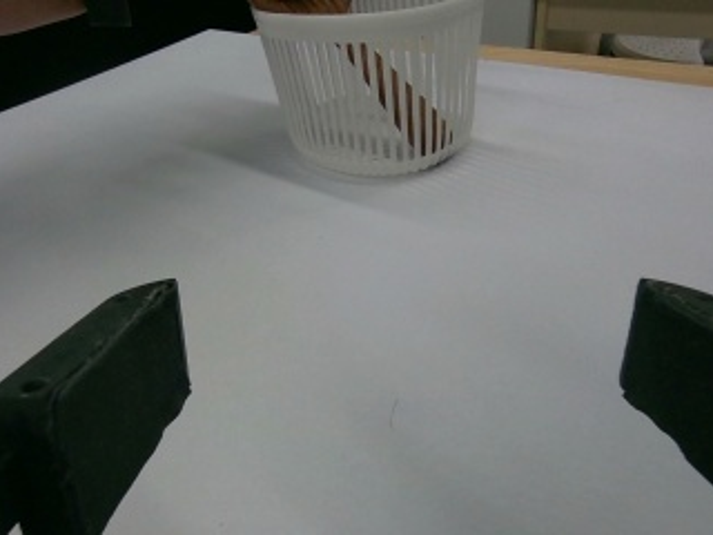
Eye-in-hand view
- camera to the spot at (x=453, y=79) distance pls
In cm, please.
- 26.7 cm
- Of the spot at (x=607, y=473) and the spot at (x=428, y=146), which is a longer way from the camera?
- the spot at (x=428, y=146)
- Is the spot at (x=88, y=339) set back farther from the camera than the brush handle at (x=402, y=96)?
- nope
